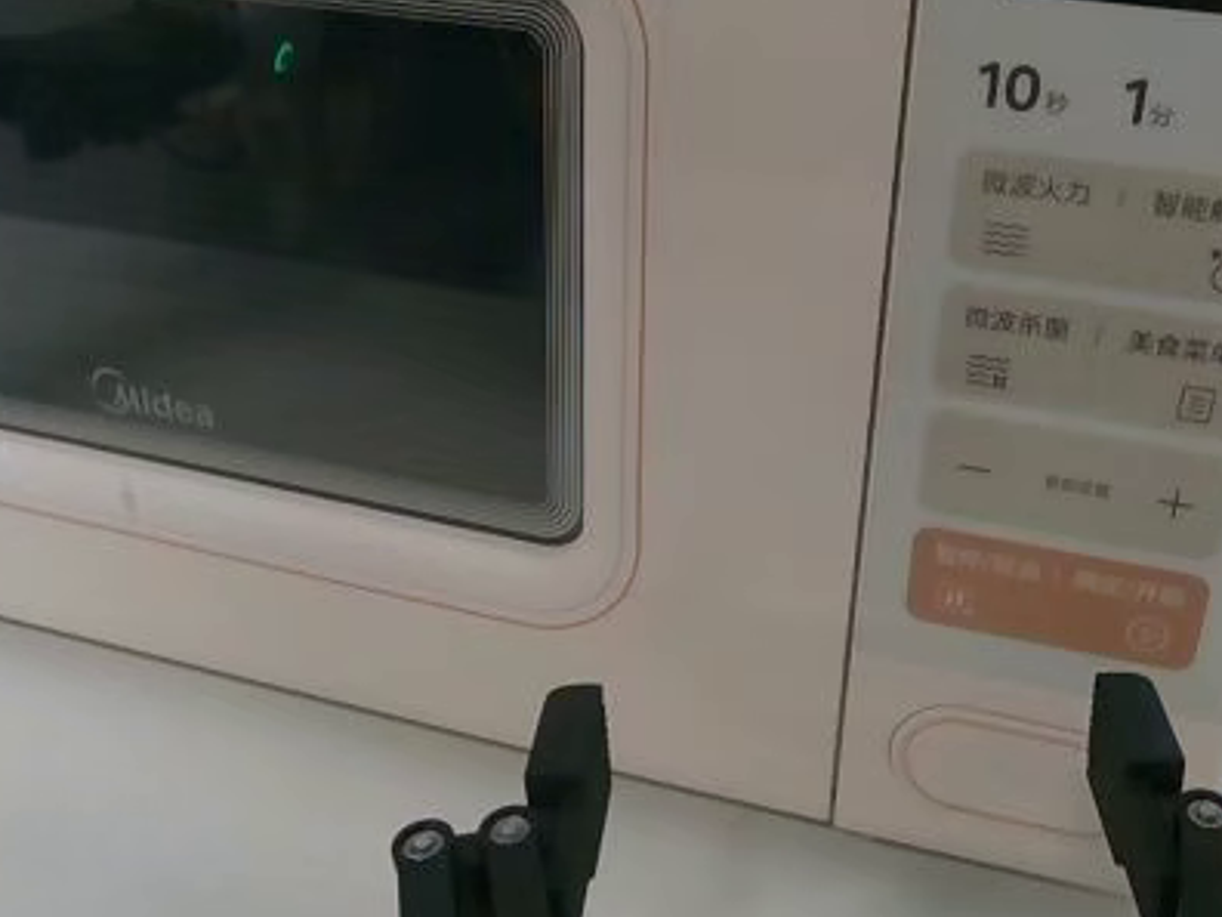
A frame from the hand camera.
> how long is the orange key actually, not in the image
Round it.
Somewhere around 2 in.
> How far away from the viewer does the orange key sit? Round it.
9 in, roughly.
> How much distance separates the camera from the button? Round it.
That's 10 in.
